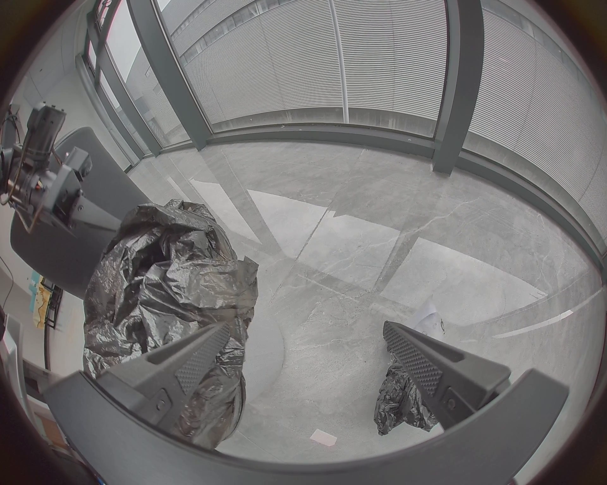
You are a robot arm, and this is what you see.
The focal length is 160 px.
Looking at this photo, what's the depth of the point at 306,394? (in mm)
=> 215mm
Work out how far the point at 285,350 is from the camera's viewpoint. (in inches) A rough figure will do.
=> 10in
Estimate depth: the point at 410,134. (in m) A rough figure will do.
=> 0.49m
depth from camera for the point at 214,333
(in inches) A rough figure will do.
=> 3in
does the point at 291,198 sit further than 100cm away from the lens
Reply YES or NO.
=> NO
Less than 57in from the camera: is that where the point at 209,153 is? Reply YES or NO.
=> YES
